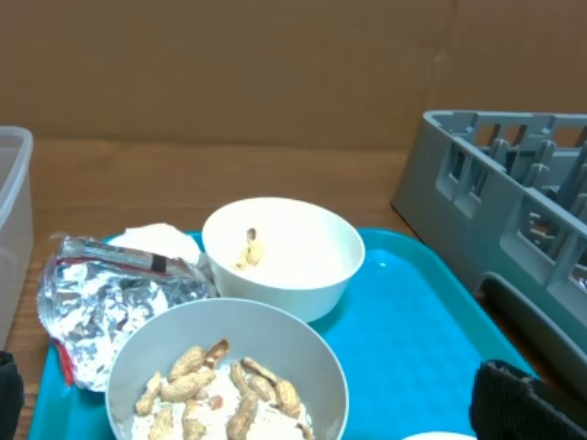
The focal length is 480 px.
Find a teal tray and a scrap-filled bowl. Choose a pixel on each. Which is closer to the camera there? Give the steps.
Teal tray: pixel (411, 334), depth ≈ 34.4 cm
Scrap-filled bowl: pixel (270, 338), depth ≈ 28.4 cm
Compare the depths: 28.4 < 34.4
Closer to the camera: scrap-filled bowl
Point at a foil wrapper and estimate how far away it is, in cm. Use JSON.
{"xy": [108, 287], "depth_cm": 29.0}
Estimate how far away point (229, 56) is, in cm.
56.9
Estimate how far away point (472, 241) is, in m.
0.392
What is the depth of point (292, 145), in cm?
63.5
